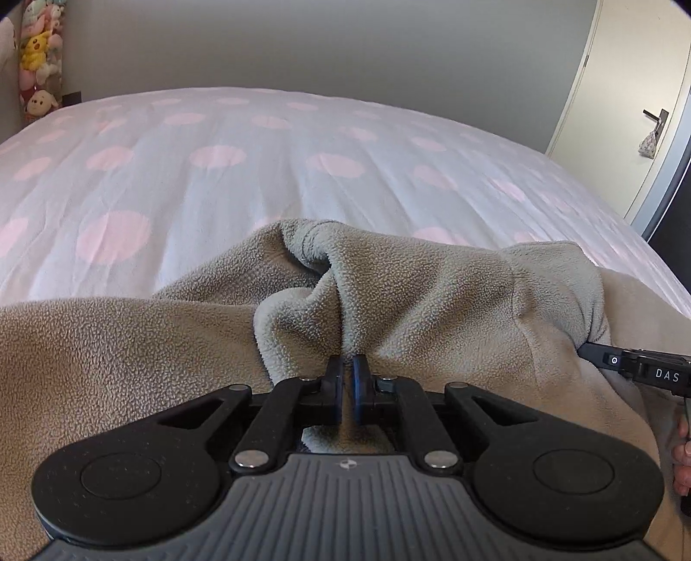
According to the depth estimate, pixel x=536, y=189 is 51.5cm from the camera.
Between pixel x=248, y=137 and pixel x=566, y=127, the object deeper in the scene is pixel x=566, y=127.
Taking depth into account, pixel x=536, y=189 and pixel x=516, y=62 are 150.4cm apart.
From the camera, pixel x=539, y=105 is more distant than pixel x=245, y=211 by 125.9cm.
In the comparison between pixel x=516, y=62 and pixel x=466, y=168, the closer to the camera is pixel x=466, y=168.
